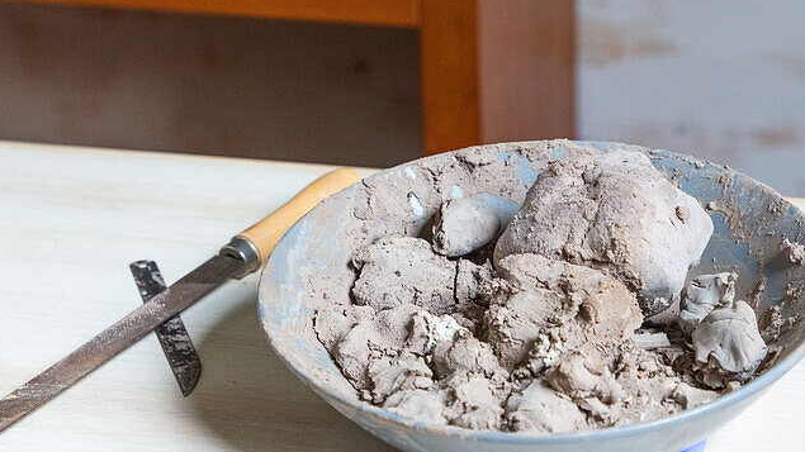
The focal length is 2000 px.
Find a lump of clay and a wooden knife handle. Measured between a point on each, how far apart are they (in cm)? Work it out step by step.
Lump of clay: at (611, 222), depth ≈ 85.5 cm
Wooden knife handle: at (296, 210), depth ≈ 99.7 cm
Difference in the image plane ≈ 14.7 cm
Depth difference = 99.7 - 85.5 = 14.2 cm
Total distance = √(difference in the image plane² + depth difference²) = √(14.7² + 14.2²) = 20.4 cm
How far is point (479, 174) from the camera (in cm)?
95.0
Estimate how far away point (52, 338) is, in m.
0.944
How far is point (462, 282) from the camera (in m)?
0.889
